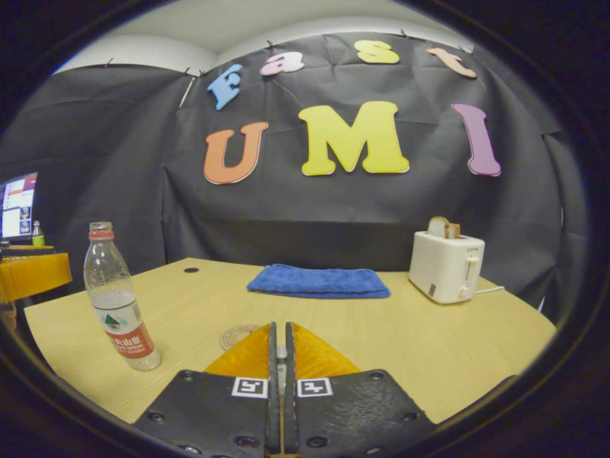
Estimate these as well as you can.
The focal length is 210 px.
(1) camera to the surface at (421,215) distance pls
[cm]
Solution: Maybe 59.0 cm.
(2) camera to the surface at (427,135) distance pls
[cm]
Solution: Maybe 53.6 cm.
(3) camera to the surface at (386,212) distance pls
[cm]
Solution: Maybe 63.1 cm.
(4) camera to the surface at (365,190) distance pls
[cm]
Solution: Maybe 65.0 cm.
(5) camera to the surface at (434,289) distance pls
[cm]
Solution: Maybe 40.5 cm.
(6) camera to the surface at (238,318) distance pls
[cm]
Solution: Maybe 35.4 cm.
